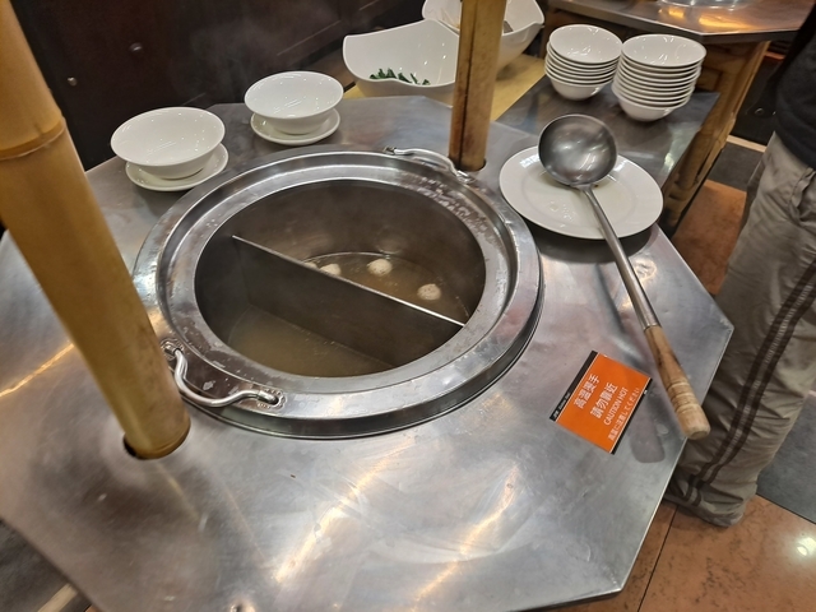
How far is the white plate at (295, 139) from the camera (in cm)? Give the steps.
Edges: (251, 127), (340, 122)
Real size ~ 15.4 cm
Size in the image = sqrt((340 - 251)**2 + (127 - 122)**2) = 89 px
Focal length ~ 570 px
Distance = focal length * real size / size in the image = 570 * 15.4 / 89 = 98.6 cm
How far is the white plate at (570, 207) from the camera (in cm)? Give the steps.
Edges: (499, 185), (662, 204)
Real size ~ 25.0 cm
Size in the image = sqrt((662 - 499)**2 + (204 - 185)**2) = 164 px
Distance = focal length * real size / size in the image = 570 * 25.0 / 164 = 86.9 cm
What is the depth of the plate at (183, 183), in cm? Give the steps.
Edges: (128, 177), (228, 157)
Real size ~ 16.0 cm
Size in the image = sqrt((228 - 128)**2 + (177 - 157)**2) = 102 px
Distance = focal length * real size / size in the image = 570 * 16.0 / 102 = 89.4 cm
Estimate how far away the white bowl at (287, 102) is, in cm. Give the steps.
Edges: (244, 96), (342, 96)
Real size ~ 16.5 cm
Size in the image = 342 - 244 = 98 px
Distance = focal length * real size / size in the image = 570 * 16.5 / 98 = 96.0 cm
